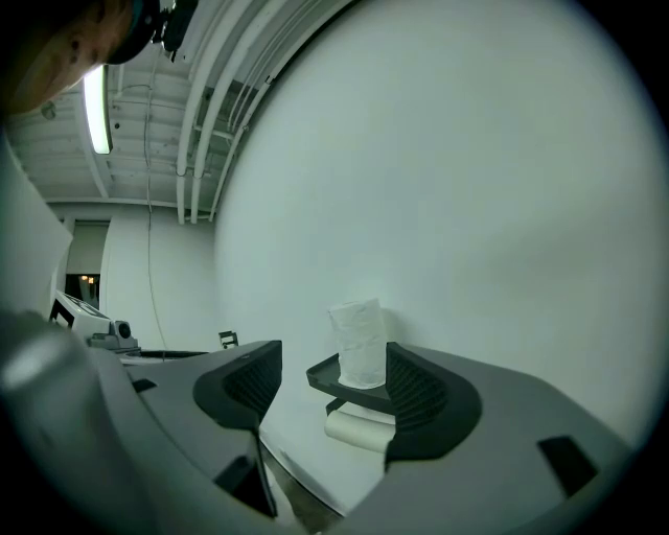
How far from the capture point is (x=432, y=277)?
19.3 cm

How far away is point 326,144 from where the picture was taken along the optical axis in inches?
13.65

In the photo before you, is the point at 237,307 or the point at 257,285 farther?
the point at 237,307

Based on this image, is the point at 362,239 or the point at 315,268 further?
the point at 315,268

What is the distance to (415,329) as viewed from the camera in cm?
20.4

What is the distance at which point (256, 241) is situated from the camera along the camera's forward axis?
0.633 meters

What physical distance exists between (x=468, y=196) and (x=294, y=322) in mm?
456

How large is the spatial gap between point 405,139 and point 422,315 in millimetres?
284

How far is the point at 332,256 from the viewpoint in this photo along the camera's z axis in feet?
1.052

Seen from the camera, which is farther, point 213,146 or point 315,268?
point 213,146

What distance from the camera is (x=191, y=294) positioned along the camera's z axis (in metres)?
1.688

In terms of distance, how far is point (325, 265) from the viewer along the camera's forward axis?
0.334m

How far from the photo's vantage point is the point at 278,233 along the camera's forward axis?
0.489m

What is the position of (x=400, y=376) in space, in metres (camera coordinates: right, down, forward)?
(0.037, 0.063, 0.073)

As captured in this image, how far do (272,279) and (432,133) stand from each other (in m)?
0.554

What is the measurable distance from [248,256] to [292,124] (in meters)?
0.614

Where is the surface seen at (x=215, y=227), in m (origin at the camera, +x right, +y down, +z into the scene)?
(-1.754, -0.539, 2.009)

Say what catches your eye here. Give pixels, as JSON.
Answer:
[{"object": "strip light", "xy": [95, 109]}]
